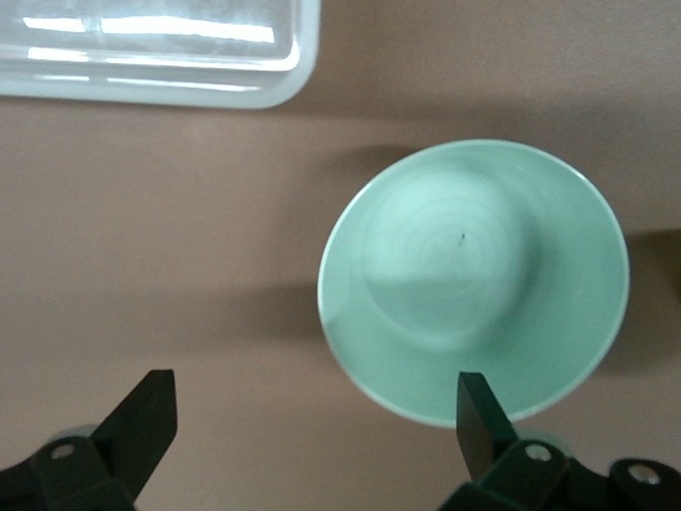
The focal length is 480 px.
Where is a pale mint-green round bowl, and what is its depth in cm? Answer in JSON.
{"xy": [478, 257], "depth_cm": 23.0}
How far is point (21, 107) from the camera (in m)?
0.21
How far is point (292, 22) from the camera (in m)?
0.20
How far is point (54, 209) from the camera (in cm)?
22.3
